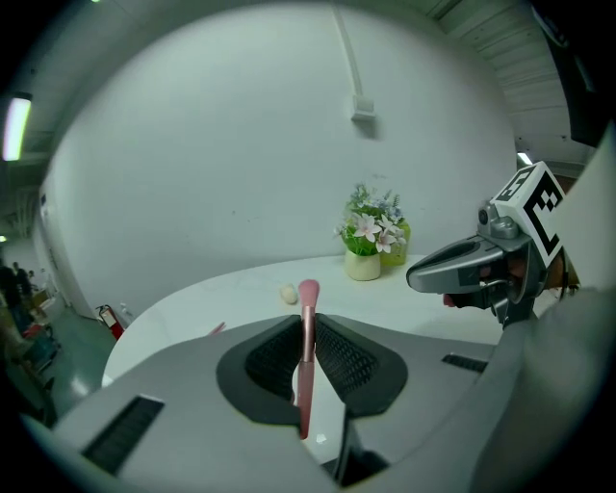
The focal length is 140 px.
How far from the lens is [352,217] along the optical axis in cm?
45.3

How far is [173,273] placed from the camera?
59.9 centimetres

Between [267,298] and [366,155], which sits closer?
[267,298]

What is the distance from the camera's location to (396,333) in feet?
0.211

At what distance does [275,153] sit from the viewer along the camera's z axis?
48.5 cm

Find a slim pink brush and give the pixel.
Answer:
(306,331)

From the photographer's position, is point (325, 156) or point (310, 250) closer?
point (325, 156)

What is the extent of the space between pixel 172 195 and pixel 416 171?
1.084 metres

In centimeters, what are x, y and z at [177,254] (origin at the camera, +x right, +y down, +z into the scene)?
(-62.0, 5.8, 57.1)

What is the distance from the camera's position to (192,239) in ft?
1.821

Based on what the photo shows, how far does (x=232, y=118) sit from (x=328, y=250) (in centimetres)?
66.1

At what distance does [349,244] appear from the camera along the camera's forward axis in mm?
434

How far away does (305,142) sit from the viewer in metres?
0.479

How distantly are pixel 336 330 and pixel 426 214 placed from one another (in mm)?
786

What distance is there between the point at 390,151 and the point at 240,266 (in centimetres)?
80.5

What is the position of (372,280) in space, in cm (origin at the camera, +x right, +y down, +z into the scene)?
(20.4, 11.7, 41.8)

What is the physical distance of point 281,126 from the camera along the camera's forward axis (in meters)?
0.454

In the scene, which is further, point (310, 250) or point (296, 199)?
point (310, 250)
